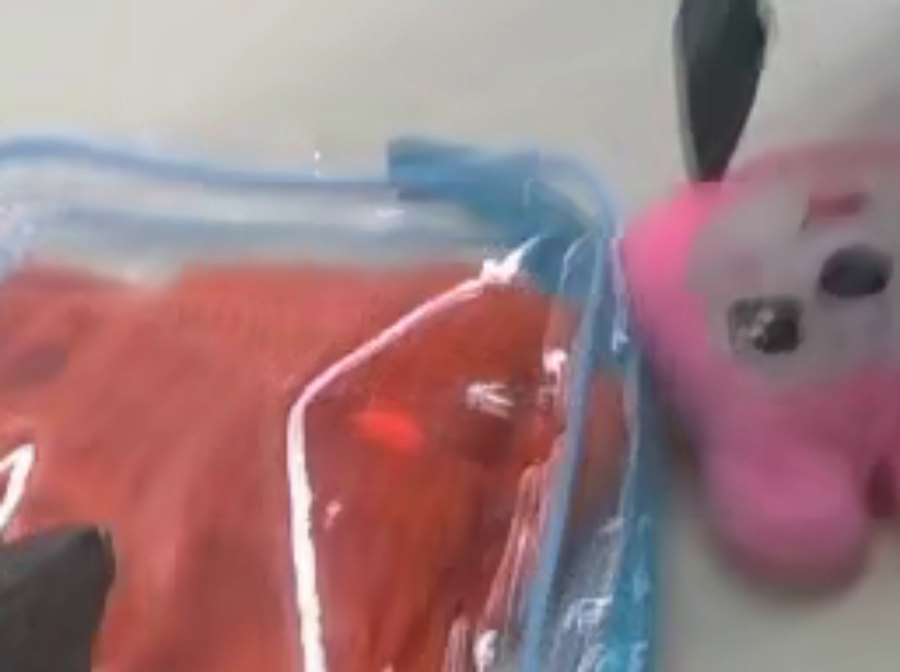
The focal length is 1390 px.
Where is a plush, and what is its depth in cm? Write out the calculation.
Location: (842, 302)
Endpoints: (825, 143), (869, 540)
Apparent size = sqrt((869 - 825)**2 + (540 - 143)**2) = 399 px
Physical size ~ 9.0 cm
Depth = focal length * physical size / apparent size = 1390 * 9.0 / 399 = 31.4 cm
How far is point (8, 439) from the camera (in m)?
0.324
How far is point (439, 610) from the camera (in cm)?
27.7
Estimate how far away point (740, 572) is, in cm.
29.3
